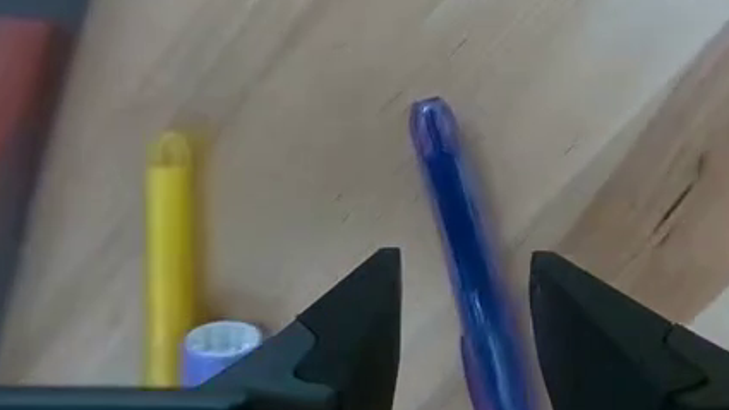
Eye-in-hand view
Input: If a divider is placed between the yellow marker at column 172, row 256 and the blue marker at column 470, row 282, on which side of it in the image does the blue marker at column 470, row 282 end up, left or right?
(A) left
(B) right
Output: B
Input: If someone looks at this photo as it is, which side, left or right, should they search for the yellow marker at column 172, row 256?
(A) right
(B) left
Output: B
